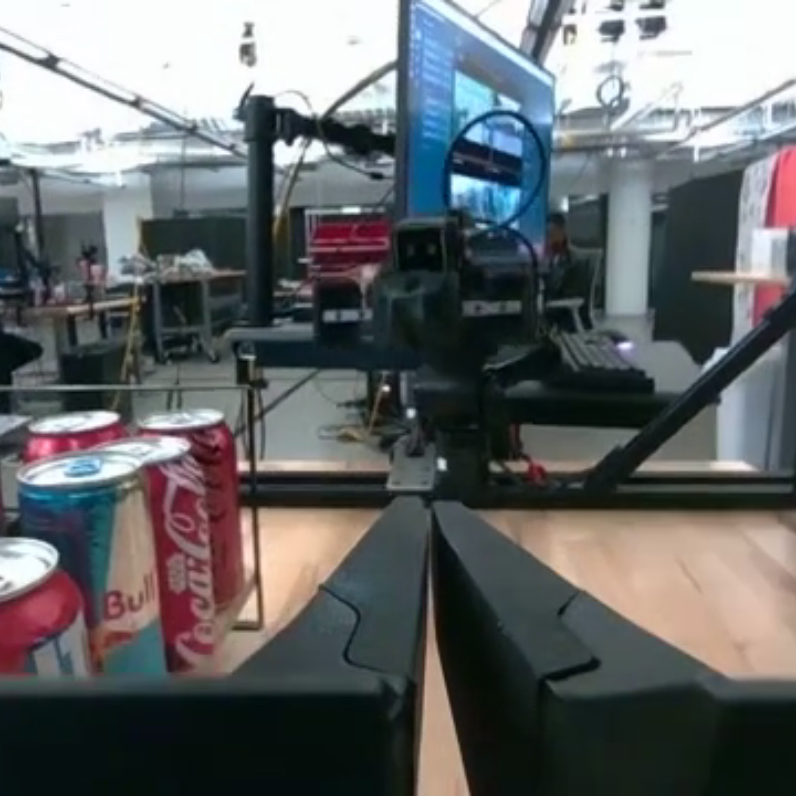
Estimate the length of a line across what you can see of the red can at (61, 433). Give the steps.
Physical span ≈ 5.4 cm
Opposite edges: (28, 441), (120, 421)
Span in pixels = √((120 - 28)² + (441 - 421)²) = 94 px
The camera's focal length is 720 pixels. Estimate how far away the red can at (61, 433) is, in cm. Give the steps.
Depth = focal length · physical span / span in pixels = 720 · 5.4 / 94 = 41.4 cm
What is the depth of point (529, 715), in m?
0.06
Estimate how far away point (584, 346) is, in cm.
123.7
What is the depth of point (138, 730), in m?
0.04
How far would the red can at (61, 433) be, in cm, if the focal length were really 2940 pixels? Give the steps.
Depth = focal length · physical span / span in pixels = 2940 · 5.4 / 94 = 168.9 cm
